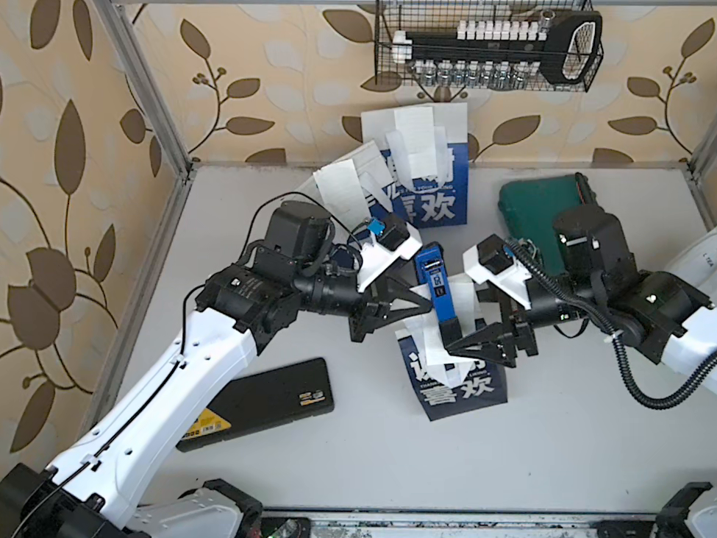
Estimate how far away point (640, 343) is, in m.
0.537
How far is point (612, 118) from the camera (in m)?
1.164
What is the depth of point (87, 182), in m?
0.909
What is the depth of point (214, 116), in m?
1.167
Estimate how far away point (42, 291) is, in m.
0.812
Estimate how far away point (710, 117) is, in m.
1.163
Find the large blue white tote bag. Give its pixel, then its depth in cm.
(428, 203), 106.4 cm
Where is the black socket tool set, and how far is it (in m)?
(567, 47), 0.855 m
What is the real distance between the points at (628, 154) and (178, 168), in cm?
103.5
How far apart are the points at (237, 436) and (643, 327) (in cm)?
64.3
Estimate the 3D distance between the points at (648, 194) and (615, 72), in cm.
29.0
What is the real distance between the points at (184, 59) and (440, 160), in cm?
54.0
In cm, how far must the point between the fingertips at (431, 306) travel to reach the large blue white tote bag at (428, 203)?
40.9
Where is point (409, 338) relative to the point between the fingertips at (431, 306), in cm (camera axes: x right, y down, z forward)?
-2.7, 5.1, 5.0
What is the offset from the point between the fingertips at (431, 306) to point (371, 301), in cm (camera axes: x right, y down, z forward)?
-7.1, -1.8, -7.8
